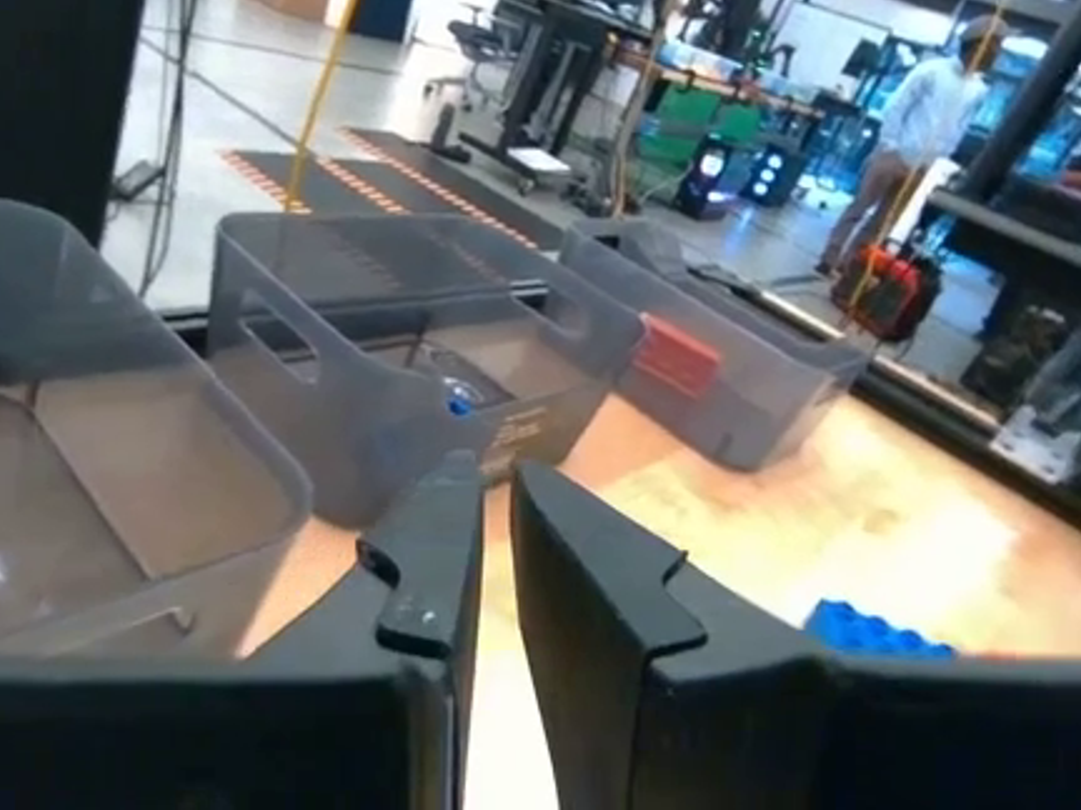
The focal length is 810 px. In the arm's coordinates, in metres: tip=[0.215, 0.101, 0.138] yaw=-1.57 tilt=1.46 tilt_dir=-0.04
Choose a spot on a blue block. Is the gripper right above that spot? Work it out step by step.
Blue block: pixel (842, 621)
Spot straight below the gripper: below the image
Error right in the image: about 0.230 m
Error up in the image: about 0.182 m
Image right, in the arm's axes = (cos(yaw), sin(yaw)) = (cos(-1.57), sin(-1.57)) = (0.001, -1.000)
Image up, in the arm's axes = (-sin(yaw), cos(yaw)) = (1.000, 0.001)
Move = error right * image right + error up * image up = 0.230 * (0.001, -1.000) + 0.182 * (1.000, 0.001) = (0.182, -0.230) m
Target = tip + move = (0.215, 0.101) + (0.182, -0.230) = (0.397, -0.129) m
Length of the move = sqrt(0.182^2 + (-0.230)^2) = 0.293 m
Lined up (within 0.02 m)? 0.293 >= 0.02, so no
